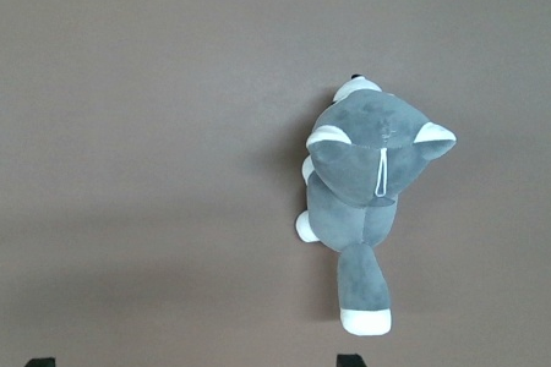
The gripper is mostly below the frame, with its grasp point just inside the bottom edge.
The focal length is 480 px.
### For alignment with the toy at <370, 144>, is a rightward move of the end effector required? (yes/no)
yes

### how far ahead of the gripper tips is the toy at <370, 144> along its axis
11.2 inches

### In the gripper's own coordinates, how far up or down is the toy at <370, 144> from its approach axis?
up 2.7 inches

